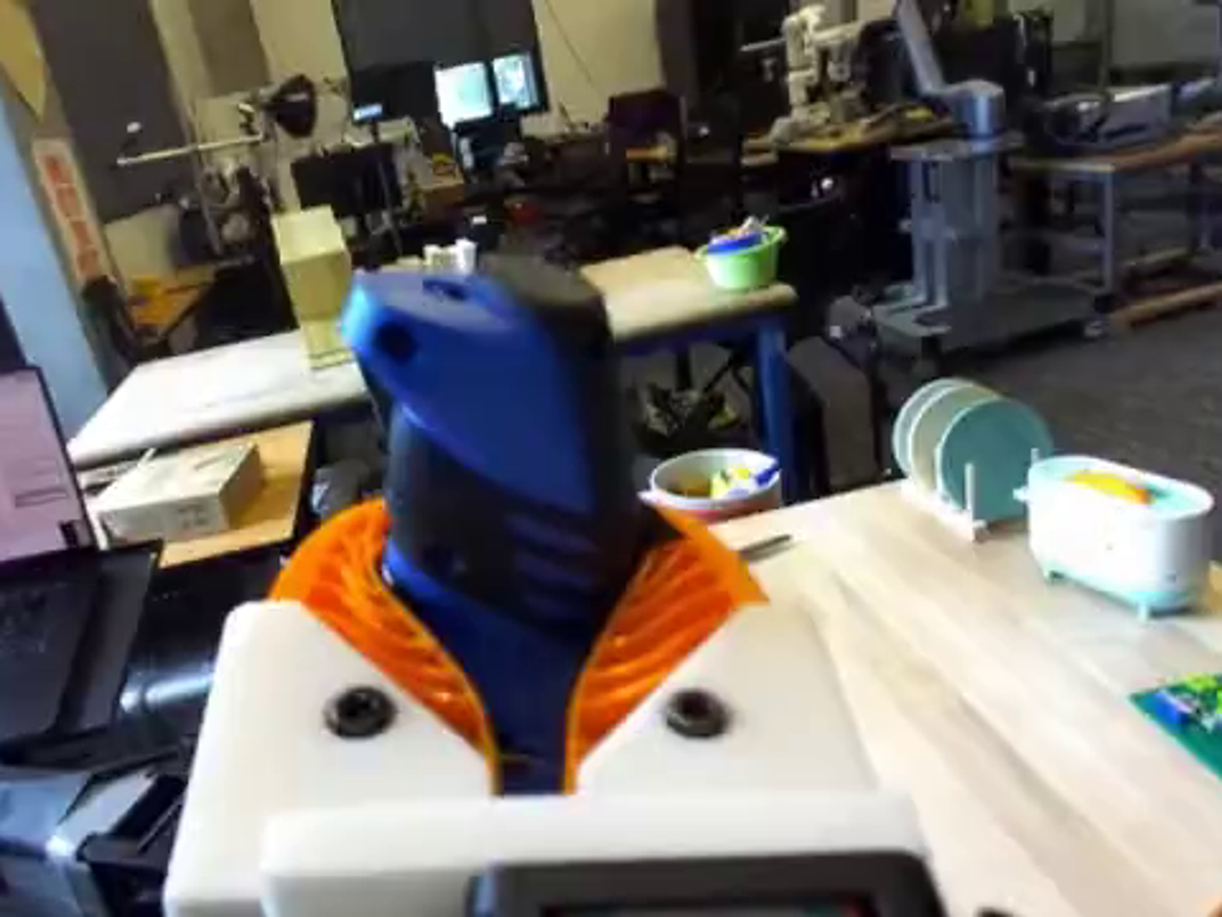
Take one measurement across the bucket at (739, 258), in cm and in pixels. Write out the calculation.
True span ≈ 14.5 cm
Edges: (707, 274), (778, 253)
Span in pixels = √((778 - 707)² + (274 - 253)²) = 74 px
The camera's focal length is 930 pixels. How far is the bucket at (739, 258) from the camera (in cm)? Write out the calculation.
Distance = focal length × true span / span in pixels = 930 × 14.5 / 74 = 182.2 cm
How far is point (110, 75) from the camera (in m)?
3.581
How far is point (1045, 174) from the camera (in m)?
2.197
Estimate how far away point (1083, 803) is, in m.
0.572
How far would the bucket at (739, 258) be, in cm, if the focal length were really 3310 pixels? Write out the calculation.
Distance = focal length × true span / span in pixels = 3310 × 14.5 / 74 = 648.6 cm
